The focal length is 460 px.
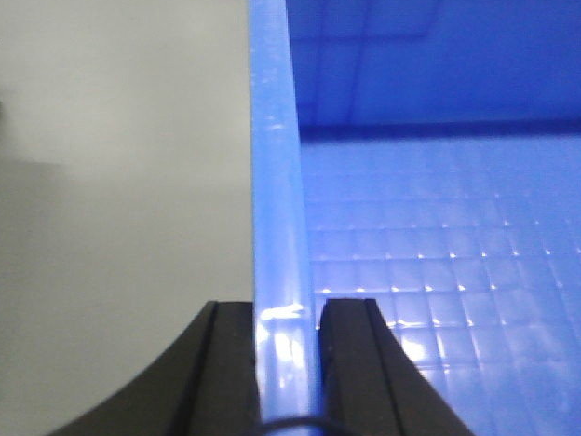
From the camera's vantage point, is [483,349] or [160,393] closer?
[160,393]

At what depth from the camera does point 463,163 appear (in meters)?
0.334

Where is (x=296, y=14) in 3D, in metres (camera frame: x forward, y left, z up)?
(0.272, -0.004, 0.122)

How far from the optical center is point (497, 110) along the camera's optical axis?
0.340 metres

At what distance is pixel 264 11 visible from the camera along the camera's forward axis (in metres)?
0.179

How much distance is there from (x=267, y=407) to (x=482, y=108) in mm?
317

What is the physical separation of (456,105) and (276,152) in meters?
0.263

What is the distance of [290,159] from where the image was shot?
124 mm

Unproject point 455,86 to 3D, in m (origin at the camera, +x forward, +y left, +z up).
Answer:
(0.340, -0.122, 0.097)

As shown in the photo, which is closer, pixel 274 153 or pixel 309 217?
pixel 274 153

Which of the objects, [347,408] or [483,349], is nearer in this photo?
[347,408]

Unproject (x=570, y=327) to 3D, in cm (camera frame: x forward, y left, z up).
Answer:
(28.4, -16.7, -6.5)

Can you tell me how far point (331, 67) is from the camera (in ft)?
1.044

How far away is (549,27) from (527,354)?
0.686 feet

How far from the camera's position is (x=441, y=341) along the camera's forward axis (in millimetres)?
276

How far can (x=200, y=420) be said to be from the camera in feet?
0.253

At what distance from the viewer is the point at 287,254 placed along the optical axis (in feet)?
0.358

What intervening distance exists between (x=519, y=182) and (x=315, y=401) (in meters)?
0.288

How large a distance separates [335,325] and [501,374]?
207 millimetres

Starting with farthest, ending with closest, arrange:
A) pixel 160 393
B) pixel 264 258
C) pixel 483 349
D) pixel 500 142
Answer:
1. pixel 500 142
2. pixel 483 349
3. pixel 264 258
4. pixel 160 393

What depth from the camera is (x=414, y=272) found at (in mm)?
302

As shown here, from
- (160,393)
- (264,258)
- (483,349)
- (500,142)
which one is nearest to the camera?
(160,393)

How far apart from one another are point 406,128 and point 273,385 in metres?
0.265
